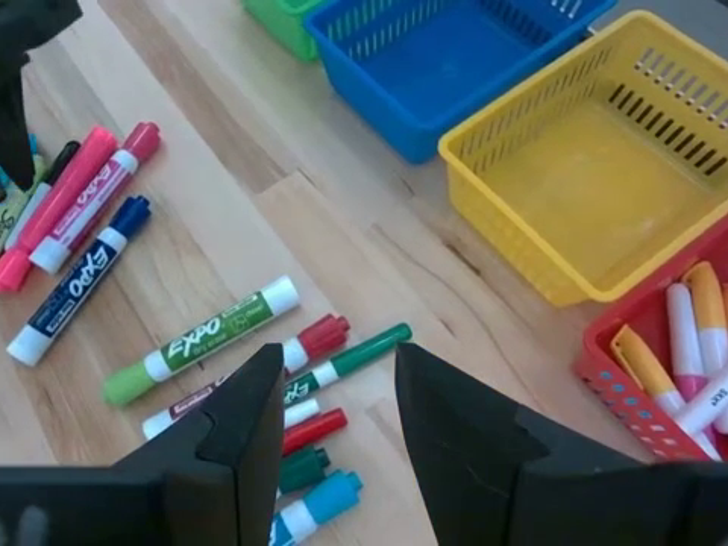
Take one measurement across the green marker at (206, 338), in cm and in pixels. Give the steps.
Actual size ≈ 11.9 cm
Opposite edges: (104, 398), (294, 288)
Size in pixels = √((294 - 104)² + (398 - 288)²) = 220 px
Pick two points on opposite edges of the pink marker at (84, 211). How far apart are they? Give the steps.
Actual size ≈ 11.8 cm
Opposite edges: (41, 266), (156, 124)
Size in pixels = √((156 - 41)² + (266 - 124)²) = 183 px
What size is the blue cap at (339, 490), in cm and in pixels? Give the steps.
Actual size ≈ 2.9 cm
Opposite edges: (308, 509), (360, 479)
Size in pixels = √((360 - 308)² + (509 - 479)²) = 60 px
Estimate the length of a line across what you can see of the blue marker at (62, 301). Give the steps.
Actual size ≈ 11.9 cm
Opposite edges: (18, 359), (143, 198)
Size in pixels = √((143 - 18)² + (359 - 198)²) = 204 px
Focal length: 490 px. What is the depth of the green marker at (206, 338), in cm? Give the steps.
Distance = focal length · actual size / size in pixels = 490 · 11.9 / 220 = 26.5 cm
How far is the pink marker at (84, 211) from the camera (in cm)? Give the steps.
Distance = focal length · actual size / size in pixels = 490 · 11.8 / 183 = 31.6 cm
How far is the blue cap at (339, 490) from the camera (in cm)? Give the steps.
Distance = focal length · actual size / size in pixels = 490 · 2.9 / 60 = 23.7 cm
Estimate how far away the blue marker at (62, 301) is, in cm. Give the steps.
Distance = focal length · actual size / size in pixels = 490 · 11.9 / 204 = 28.6 cm
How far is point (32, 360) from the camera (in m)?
0.282
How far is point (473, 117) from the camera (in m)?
0.259
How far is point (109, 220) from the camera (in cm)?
32.5
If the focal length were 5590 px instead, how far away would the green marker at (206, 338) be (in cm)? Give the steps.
Distance = focal length · actual size / size in pixels = 5590 · 11.9 / 220 = 302.4 cm
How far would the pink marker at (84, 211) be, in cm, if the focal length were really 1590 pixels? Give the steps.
Distance = focal length · actual size / size in pixels = 1590 · 11.8 / 183 = 102.5 cm
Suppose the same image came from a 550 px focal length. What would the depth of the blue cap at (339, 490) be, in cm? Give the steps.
Distance = focal length · actual size / size in pixels = 550 · 2.9 / 60 = 26.6 cm
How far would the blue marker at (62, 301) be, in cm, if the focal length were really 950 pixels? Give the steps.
Distance = focal length · actual size / size in pixels = 950 · 11.9 / 204 = 55.4 cm
